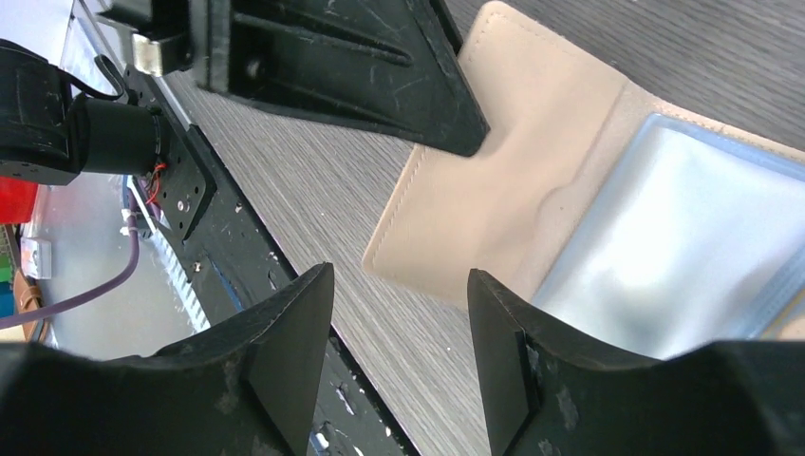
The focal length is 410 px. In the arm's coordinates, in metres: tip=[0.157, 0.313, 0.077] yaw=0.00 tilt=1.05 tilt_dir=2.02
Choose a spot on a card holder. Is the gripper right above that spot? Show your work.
Card holder: at (484, 211)
Going straight down, the gripper lands at: (406, 274)
Error right in the picture ≈ 0.025 m
Error up in the picture ≈ 0.023 m
Picture right, in the arm's axes = (cos(yaw), sin(yaw)) = (cos(0.00), sin(0.00)) = (1.000, 0.000)
Picture up, in the arm's axes = (-sin(yaw), cos(yaw)) = (0.000, 1.000)
Move = error right · picture right + error up · picture up = 0.025 · (1.000, 0.000) + 0.023 · (0.000, 1.000) = (0.025, 0.023) m
New position = tip + move = (0.157, 0.313) + (0.025, 0.023) = (0.182, 0.336) m
Distance to move = √(0.025² + 0.023²) = 0.034 m
Lined up (within 0.02 m)? 0.034 ≥ 0.02, so no
